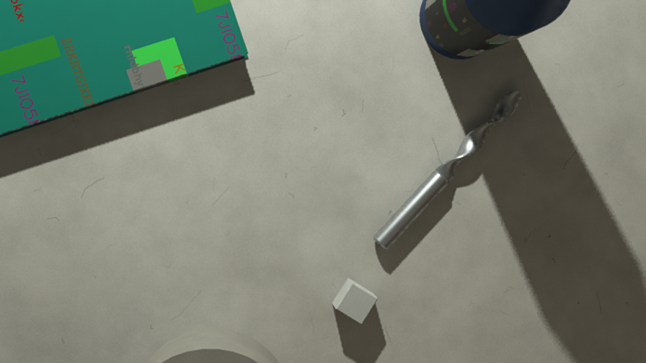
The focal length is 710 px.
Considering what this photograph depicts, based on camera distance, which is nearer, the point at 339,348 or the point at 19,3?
the point at 19,3

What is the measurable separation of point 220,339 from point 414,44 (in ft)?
0.728

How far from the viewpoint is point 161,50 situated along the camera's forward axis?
16.71 inches

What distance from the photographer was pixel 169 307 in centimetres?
44.7

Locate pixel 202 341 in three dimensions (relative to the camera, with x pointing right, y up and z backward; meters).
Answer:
(-0.071, -0.095, -0.420)

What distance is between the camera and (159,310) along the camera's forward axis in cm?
44.7

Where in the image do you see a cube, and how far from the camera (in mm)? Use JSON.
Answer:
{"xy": [355, 301], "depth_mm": 440}

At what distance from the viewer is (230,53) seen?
429mm

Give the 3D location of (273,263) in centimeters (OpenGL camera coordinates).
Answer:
(-3.2, -5.3, -45.3)

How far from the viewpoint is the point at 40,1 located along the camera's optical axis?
41.6 cm

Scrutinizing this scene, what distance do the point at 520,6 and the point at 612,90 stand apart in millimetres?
169

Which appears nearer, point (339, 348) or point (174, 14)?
point (174, 14)

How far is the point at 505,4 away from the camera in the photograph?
1.124ft

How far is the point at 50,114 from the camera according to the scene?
1.374 ft

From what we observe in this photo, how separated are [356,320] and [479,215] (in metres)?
0.107

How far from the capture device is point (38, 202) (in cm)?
43.7

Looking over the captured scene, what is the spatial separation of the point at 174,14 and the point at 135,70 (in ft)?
0.134
